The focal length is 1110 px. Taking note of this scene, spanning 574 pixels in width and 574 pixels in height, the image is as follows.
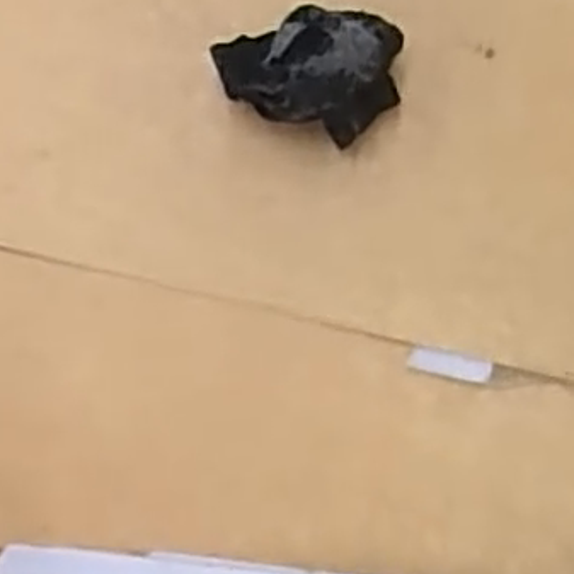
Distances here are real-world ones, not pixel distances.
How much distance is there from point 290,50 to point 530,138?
10.6cm

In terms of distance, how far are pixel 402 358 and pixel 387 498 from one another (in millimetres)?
51

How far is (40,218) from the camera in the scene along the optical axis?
1.418ft

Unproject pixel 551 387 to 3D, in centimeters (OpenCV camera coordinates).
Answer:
(9.8, 3.6, 42.2)

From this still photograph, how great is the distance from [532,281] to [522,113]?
0.227 feet

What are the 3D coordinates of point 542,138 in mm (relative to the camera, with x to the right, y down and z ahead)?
(102, -59, 441)

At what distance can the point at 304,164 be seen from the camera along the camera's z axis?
439mm

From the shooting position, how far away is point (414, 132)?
441mm

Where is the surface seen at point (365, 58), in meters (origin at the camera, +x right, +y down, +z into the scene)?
(0.030, -0.086, 0.414)

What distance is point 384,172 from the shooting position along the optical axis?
1.434 ft

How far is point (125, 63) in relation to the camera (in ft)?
1.463

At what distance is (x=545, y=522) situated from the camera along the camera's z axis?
16.24 inches

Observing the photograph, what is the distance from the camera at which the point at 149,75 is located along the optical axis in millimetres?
445

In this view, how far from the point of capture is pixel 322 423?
419 millimetres

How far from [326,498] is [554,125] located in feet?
0.560

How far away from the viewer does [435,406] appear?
421 millimetres

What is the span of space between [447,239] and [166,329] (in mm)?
113

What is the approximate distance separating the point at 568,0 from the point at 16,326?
25.8cm
